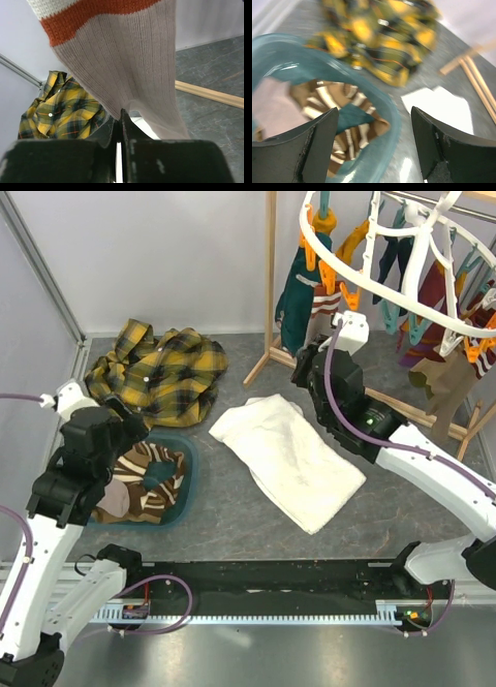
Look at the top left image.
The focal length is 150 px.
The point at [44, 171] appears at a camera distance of 30 millimetres.
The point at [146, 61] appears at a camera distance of 108 millimetres.
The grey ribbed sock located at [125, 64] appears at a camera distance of 107 millimetres.
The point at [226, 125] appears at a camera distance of 398 millimetres.
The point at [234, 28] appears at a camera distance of 507 millimetres.
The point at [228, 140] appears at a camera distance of 381 millimetres.
